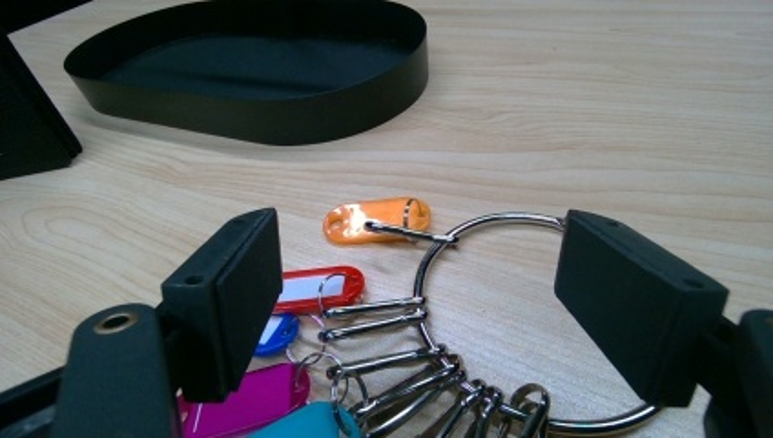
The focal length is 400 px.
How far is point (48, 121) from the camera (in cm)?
23.4
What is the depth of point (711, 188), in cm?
17.0
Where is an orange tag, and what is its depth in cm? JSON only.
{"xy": [401, 212], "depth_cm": 17.1}
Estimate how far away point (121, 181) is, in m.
0.228
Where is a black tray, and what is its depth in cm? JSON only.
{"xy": [274, 72], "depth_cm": 30.7}
